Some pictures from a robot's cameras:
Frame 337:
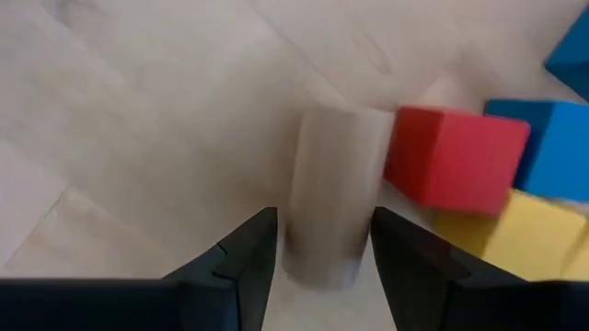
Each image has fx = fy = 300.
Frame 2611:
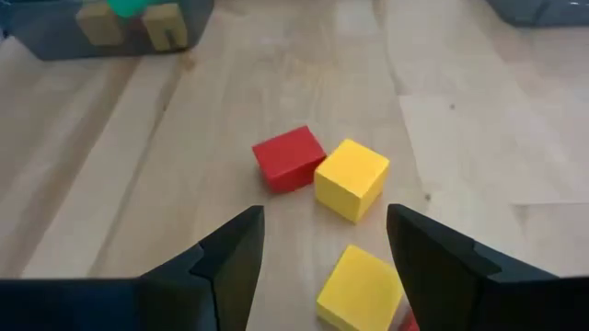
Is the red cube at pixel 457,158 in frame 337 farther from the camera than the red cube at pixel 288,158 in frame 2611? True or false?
false
